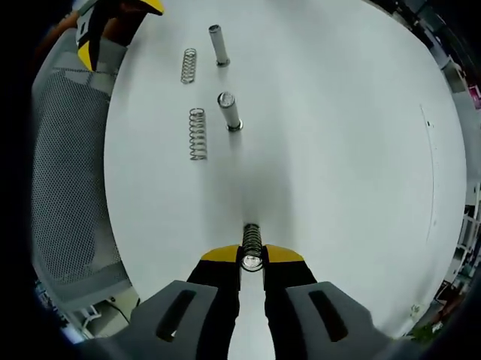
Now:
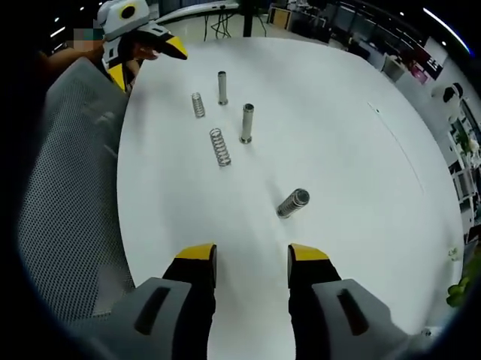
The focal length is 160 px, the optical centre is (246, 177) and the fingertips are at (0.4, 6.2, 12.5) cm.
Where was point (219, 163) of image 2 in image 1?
[191, 155]
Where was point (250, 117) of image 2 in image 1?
[233, 109]
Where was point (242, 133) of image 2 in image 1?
[229, 120]
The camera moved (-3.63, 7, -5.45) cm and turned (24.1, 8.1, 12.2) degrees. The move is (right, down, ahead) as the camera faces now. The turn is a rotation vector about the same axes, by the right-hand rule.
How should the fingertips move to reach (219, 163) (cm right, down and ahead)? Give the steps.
In image 1: (191, 155)
Lens distortion: small
With the camera's turn undone = (191, 155) rotated by (-24.1, -8.1, -12.2) degrees = (164, 241)
Disparity in y = 241 - 163 = 78 px
Pixels from centre = 241 - 177 = 64 px
Depth = (focal length * move down - pixels from centre * move ahead) / disparity = (160 * 7 - 64 * (-5.45)) / 78 = (1120 - (-348.8)) / 78 = 1468.8 / 78 = 18.8 cm
Right of the camera = (x - centre x) * depth / focal length = (219 - 246) * 18.8 / 160 = -3.2 cm
Down from the camera = (y - centre y) * depth / focal length = (163 - 177) * 18.8 / 160 = -1.6 cm
From the fingertips = (right, down, depth) - fingertips = (-3.2, -1.6, 18.8) - (0.4, 6.2, 12.5) = (-3.6, -7.8, 6.3) cm
Between the fingers? no
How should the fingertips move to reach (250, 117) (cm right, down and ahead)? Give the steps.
In image 1: (233, 109)
Lens distortion: small
With the camera's turn undone = (233, 109) rotated by (-24.1, -8.1, -12.2) degrees = (205, 185)
Disparity in y = 185 - 117 = 68 px
Pixels from centre = 185 - 177 = 8 px
Depth = (focal length * move down - pixels from centre * move ahead) / disparity = (160 * 7 - 8 * (-5.45)) / 68 = (1120 - (-43.6)) / 68 = 1163.6 / 68 = 17.1 cm
Right of the camera: about 0.4 cm
Down from the camera: about -6.8 cm
From the fingertips = (right, down, depth) - fingertips = (0.4, -6.8, 17.1) - (0.4, 6.2, 12.5) = (0.0, -13.0, 4.6) cm
Between the fingers? no
